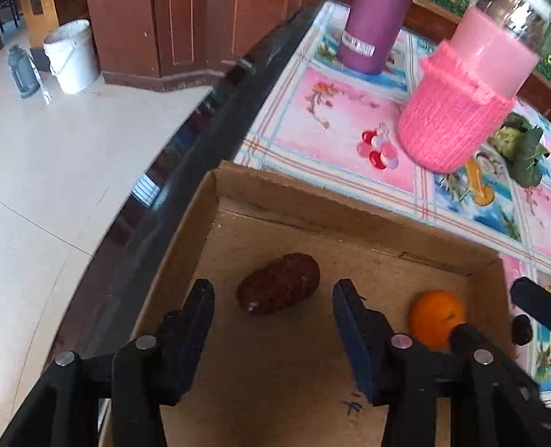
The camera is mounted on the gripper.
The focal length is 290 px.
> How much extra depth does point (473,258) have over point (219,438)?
0.05 m
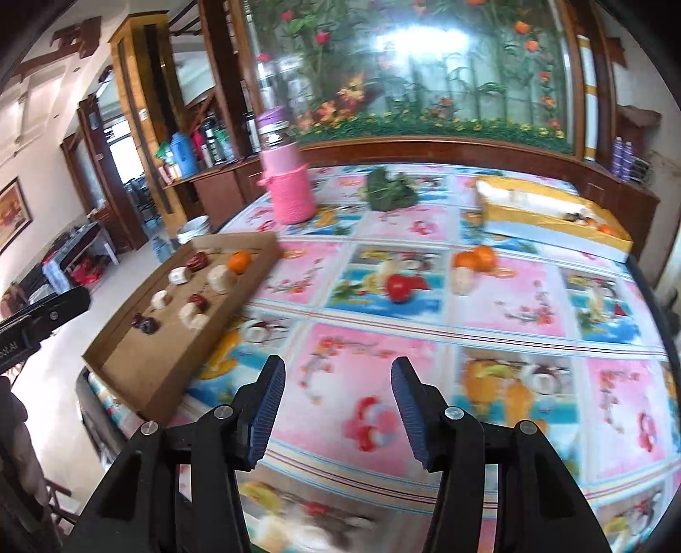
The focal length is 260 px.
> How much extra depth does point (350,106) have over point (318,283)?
0.81 m
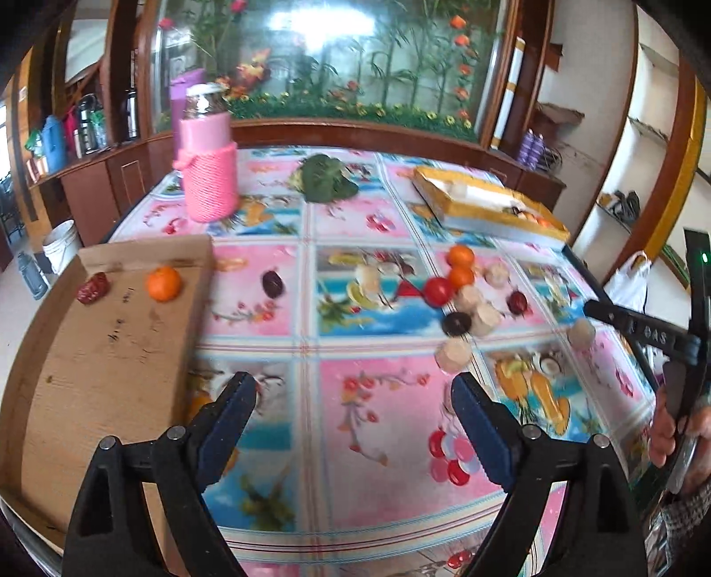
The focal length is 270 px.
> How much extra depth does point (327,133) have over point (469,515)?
0.98 m
